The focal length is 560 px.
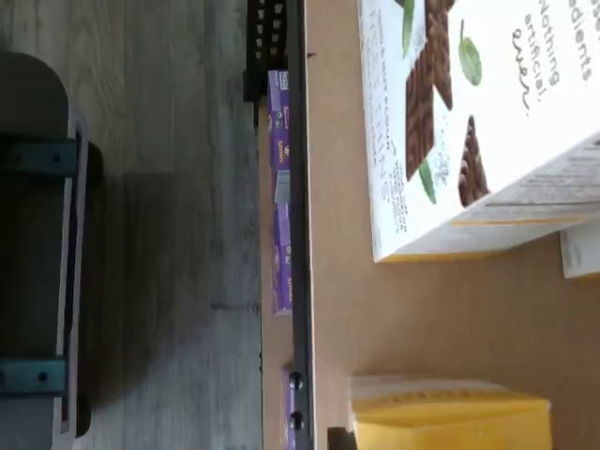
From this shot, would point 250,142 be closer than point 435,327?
No

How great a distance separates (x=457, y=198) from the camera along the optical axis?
0.159 m

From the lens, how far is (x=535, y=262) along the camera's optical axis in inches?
10.74

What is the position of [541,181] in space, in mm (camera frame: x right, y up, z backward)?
(53, 12, -129)

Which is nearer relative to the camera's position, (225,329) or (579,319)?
(579,319)

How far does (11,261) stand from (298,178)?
0.459 metres

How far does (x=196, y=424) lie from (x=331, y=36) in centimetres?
77.8

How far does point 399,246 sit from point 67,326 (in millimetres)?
530

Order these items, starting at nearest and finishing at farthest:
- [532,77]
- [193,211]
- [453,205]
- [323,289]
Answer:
1. [532,77]
2. [453,205]
3. [323,289]
4. [193,211]

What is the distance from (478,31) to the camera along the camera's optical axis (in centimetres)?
13.9

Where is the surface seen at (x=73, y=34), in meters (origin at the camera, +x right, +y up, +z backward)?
(-0.424, 0.363, -1.028)

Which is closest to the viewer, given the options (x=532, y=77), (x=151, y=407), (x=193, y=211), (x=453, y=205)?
(x=532, y=77)

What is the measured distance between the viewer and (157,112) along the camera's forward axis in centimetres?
101.7

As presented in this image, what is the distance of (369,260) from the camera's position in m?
0.265

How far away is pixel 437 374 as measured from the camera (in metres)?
0.257

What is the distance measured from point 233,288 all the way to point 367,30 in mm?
748

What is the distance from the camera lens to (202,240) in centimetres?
98.1

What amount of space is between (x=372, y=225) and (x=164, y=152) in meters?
0.804

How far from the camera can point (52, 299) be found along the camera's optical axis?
0.623 m

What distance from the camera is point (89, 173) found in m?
0.833

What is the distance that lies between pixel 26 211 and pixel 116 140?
390 mm

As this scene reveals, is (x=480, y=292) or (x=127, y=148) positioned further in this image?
(x=127, y=148)

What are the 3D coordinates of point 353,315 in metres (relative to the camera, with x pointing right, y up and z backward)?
(0.021, -0.037, -0.259)
